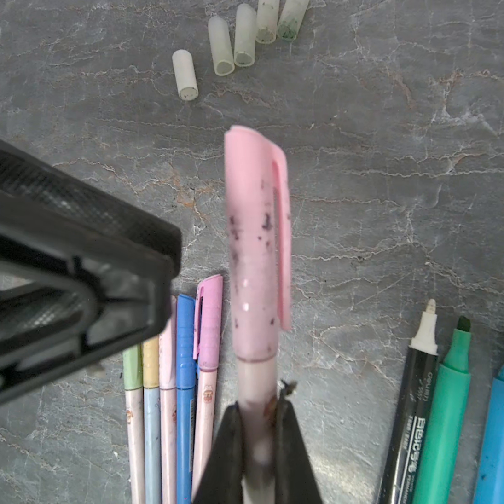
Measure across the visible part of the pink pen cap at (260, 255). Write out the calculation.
True span ≈ 5.6 cm
Edge pixels: (254, 130), (265, 359)
Span in the image = √((265 - 254)² + (359 - 130)²) = 229 px
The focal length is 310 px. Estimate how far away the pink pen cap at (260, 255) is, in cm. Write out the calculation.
Distance = focal length × true span / span in the image = 310 × 5.6 / 229 = 7.6 cm
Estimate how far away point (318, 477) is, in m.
0.188
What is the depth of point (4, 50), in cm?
32.3
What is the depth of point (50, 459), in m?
0.247
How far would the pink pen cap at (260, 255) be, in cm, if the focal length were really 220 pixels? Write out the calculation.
Distance = focal length × true span / span in the image = 220 × 5.6 / 229 = 5.4 cm
